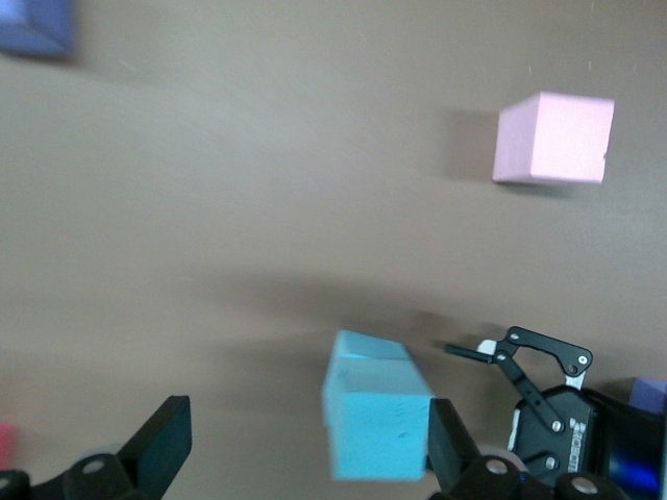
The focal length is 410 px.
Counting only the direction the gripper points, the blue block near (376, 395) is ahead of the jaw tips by 3.5 in.
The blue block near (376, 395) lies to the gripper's right.
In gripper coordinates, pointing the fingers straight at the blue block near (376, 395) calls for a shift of 1.4 in to the right and 1.4 in down.
